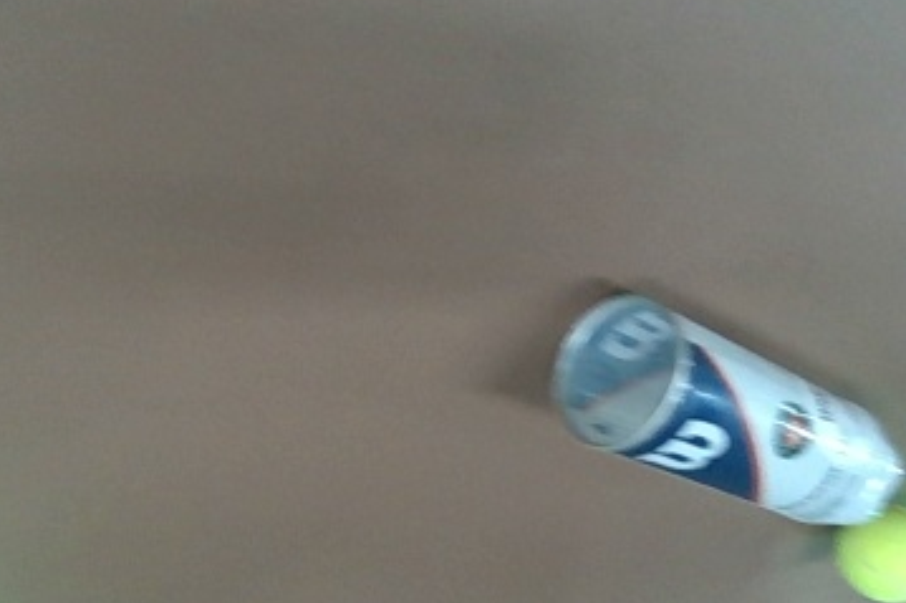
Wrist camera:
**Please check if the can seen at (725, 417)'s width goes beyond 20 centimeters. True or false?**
False

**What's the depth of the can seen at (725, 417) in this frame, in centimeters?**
Roughly 45.9 centimeters

